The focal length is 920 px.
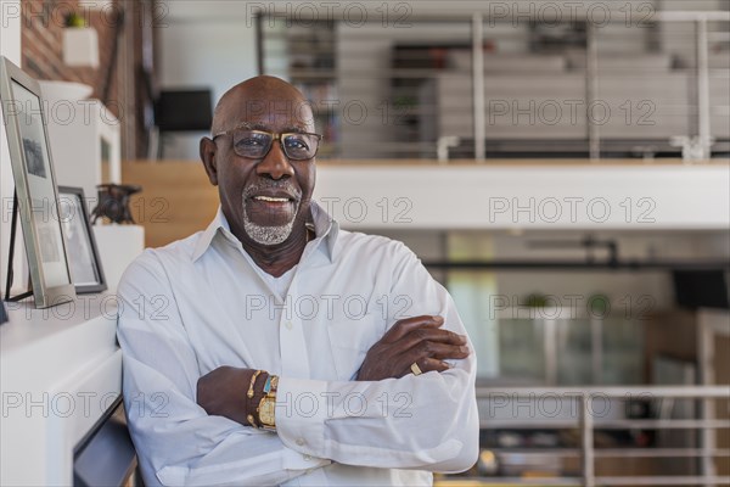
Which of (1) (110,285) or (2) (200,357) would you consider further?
(1) (110,285)

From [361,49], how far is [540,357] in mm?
3257

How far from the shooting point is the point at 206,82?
306 inches

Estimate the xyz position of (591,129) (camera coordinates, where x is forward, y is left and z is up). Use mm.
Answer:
(5141, -1268, 636)

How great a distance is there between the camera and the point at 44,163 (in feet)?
5.30

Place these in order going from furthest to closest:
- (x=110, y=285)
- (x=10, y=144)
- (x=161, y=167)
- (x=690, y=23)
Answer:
(x=690, y=23)
(x=161, y=167)
(x=110, y=285)
(x=10, y=144)

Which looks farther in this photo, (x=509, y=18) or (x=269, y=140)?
(x=509, y=18)

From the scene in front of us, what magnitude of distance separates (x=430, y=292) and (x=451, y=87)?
13.4ft

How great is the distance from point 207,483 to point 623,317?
7.69 metres

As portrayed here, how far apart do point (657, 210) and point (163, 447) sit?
3578mm

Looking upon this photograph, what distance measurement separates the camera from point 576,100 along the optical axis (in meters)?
5.69

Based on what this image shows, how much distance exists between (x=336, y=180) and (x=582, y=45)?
13.6ft

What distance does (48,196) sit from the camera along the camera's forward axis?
1606 millimetres

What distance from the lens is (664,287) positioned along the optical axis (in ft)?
28.9

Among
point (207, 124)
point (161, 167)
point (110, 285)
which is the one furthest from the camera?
point (207, 124)

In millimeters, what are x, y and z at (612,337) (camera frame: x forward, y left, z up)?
(8688, -2338, -890)

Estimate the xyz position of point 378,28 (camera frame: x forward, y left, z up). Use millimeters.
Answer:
(8445, -128, 1971)

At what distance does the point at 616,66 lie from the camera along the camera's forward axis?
5.99 metres

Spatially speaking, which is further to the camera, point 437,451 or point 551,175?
point 551,175

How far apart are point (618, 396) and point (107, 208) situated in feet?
6.19

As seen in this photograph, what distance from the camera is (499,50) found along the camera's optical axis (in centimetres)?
820

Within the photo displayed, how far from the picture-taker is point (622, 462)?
802cm

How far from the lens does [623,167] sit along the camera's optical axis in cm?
452
